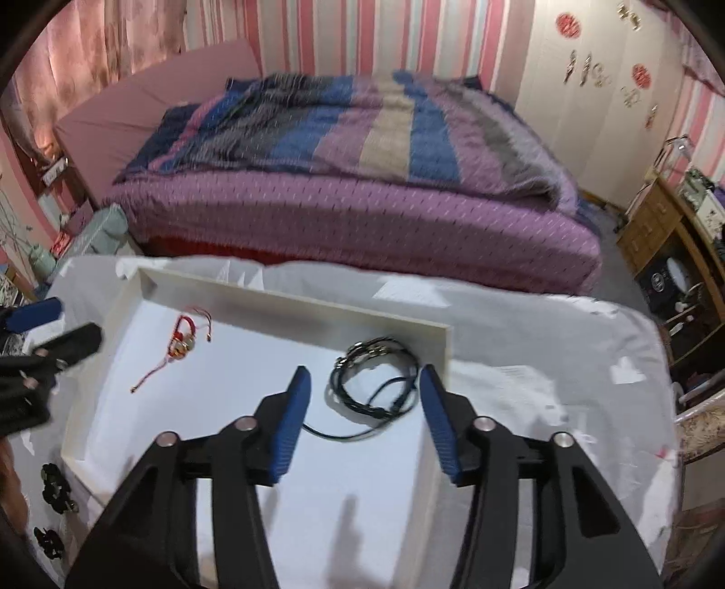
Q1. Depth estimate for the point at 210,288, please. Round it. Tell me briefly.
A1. The camera is 23 cm from the point at 210,288.

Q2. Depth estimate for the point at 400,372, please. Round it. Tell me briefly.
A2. The camera is 22 cm from the point at 400,372.

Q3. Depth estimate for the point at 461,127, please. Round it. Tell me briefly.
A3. The camera is 104 cm from the point at 461,127.

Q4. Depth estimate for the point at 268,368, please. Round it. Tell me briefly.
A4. The camera is 22 cm from the point at 268,368.

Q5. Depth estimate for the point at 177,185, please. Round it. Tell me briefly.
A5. The camera is 87 cm from the point at 177,185.

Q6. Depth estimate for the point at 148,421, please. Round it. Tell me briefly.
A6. The camera is 18 cm from the point at 148,421.

